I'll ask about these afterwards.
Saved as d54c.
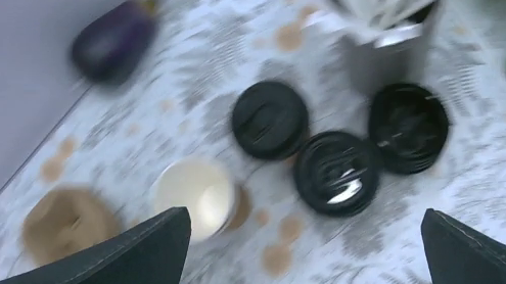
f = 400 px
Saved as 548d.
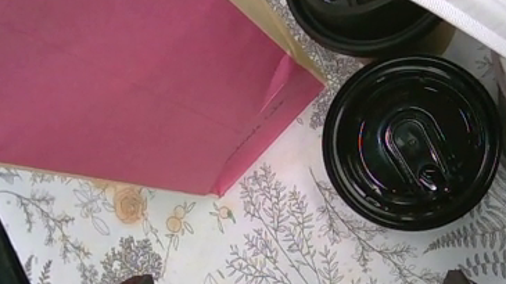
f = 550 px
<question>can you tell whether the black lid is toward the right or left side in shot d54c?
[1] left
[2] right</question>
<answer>2</answer>
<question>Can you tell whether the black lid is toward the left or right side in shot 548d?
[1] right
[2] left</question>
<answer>1</answer>
